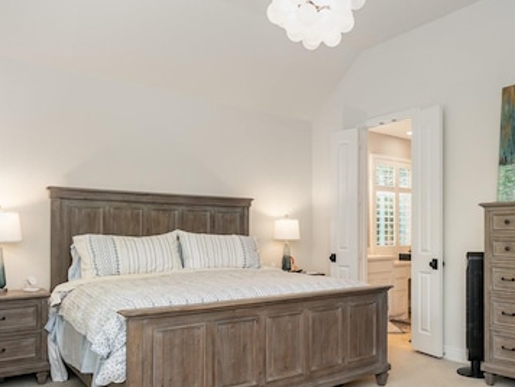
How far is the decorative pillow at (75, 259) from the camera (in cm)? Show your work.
Edges: (73, 243), (73, 280)
True size ≈ 32.4 cm
Apparent size = 280 - 243 = 37 px
Focal length ≈ 470 px
Distance from the camera = focal length × true size / apparent size = 470 × 32.4 / 37 = 411.6 cm
